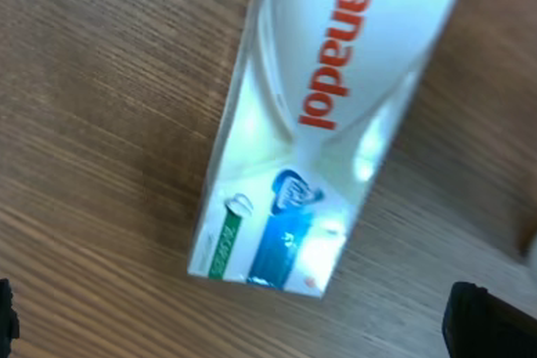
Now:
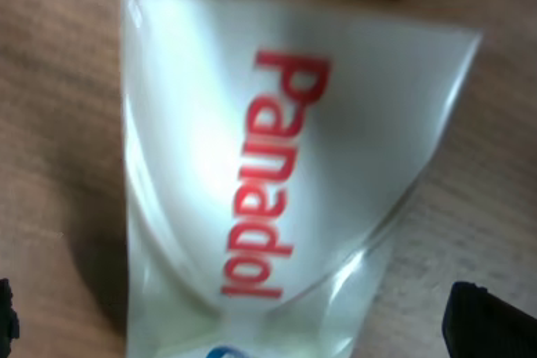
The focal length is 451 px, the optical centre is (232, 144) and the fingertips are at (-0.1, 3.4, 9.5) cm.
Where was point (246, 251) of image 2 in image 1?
[320, 89]
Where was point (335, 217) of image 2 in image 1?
[378, 69]
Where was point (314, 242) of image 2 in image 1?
[363, 87]
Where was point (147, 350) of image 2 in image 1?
[234, 170]
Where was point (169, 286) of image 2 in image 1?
[266, 114]
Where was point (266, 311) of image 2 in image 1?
[323, 140]
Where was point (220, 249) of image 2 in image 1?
[305, 86]
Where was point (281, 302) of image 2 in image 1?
[334, 132]
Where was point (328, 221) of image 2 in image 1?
[373, 72]
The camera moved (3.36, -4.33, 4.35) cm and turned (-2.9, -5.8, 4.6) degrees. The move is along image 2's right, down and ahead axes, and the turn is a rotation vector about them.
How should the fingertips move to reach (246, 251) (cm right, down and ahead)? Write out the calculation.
Same point in image 1: (320, 89)
Lens distortion: small
Corrected for the turn = (320, 89) rotated by (2.9, 5.8, -4.6) degrees = (364, 55)
Shift in y = 55 - 251 = -196 px
Pixels from centre = 55 - 144 = -89 px
Depth = (focal length * move down - pixels from centre * move ahead) / shift = (451 * (-4.33) - (-89) * 4.35) / (-196) = (-1952.83 - (-387.15)) / (-196) = -1565.68 / (-196) = 8.0 cm
Right of the camera = (x - centre x) * depth / focal length = (246 - 232) * 8.0 / 451 = 0.2 cm
Down from the camera = (y - centre y) * depth / focal length = (251 - 144) * 8.0 / 451 = 1.9 cm
Offset = (right, down, depth) - fingertips = (0.2, 1.9, 8.0) - (-0.1, 3.4, 9.5) = (0.3, -1.5, -1.5) cm
Would closing now pinch that exact spot? no
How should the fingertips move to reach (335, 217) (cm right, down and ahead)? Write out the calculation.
Same point in image 1: (378, 69)
Lens distortion: small
Corrected for the turn = (378, 69) rotated by (2.9, 5.8, -4.6) degrees = (424, 28)
Shift in y = 28 - 217 = -189 px
Pixels from centre = 28 - 144 = -116 px
Depth = (focal length * move down - pixels from centre * move ahead) / shift = (451 * (-4.33) - (-116) * 4.35) / (-189) = (-1952.83 - (-504.6)) / (-189) = -1448.23 / (-189) = 7.7 cm
Right of the camera = (x - centre x) * depth / focal length = (335 - 232) * 7.7 / 451 = 1.8 cm
Down from the camera = (y - centre y) * depth / focal length = (217 - 144) * 7.7 / 451 = 1.2 cm
Offset = (right, down, depth) - fingertips = (1.8, 1.2, 7.7) - (-0.1, 3.4, 9.5) = (1.9, -2.2, -1.8) cm
Would closing now pinch that exact spot? no
